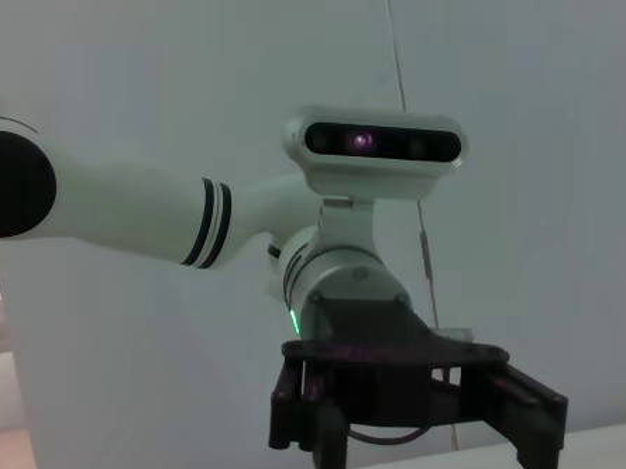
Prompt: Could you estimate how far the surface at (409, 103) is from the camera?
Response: 0.787m

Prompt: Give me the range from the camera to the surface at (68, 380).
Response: 0.800m

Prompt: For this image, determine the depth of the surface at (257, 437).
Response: 0.814m

